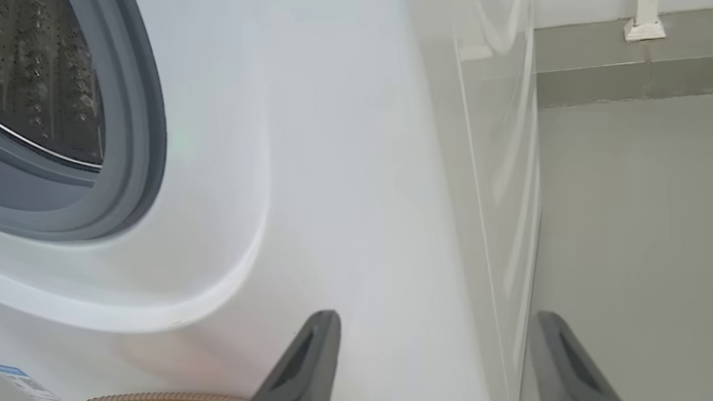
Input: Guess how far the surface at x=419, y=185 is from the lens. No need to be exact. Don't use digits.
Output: nineteen centimetres
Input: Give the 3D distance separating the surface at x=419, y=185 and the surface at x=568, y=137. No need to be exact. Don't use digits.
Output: sixty-two centimetres
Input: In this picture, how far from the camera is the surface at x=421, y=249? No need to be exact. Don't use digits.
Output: twenty-two centimetres
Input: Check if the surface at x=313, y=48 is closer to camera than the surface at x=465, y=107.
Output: yes
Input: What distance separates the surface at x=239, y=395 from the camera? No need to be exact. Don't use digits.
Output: thirty-eight centimetres
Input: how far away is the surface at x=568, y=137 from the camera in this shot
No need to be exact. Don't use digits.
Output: seventy-two centimetres
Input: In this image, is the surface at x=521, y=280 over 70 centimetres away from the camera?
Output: no
